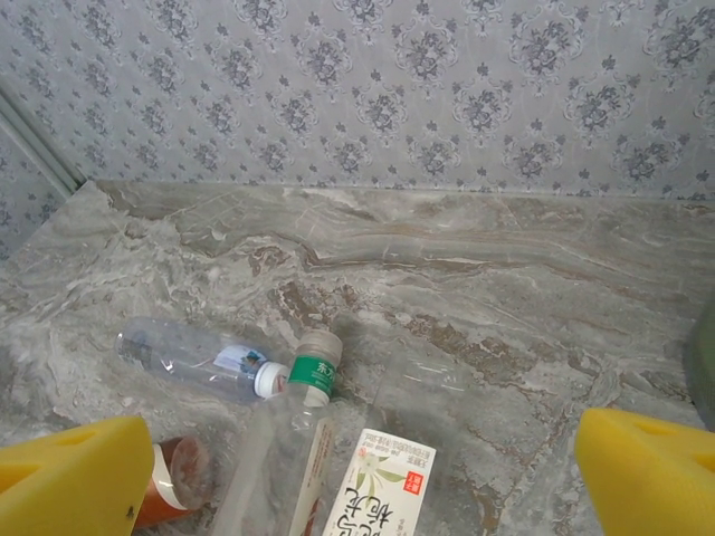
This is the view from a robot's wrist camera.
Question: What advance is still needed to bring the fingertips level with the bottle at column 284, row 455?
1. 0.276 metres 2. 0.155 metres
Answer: 2

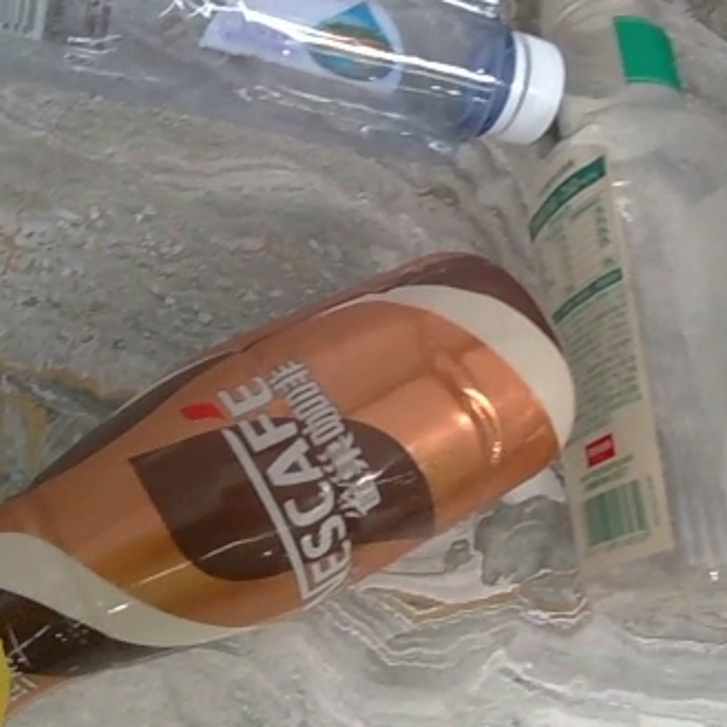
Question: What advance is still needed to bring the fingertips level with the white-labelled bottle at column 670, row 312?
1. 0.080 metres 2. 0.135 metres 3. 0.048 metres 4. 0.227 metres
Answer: 2

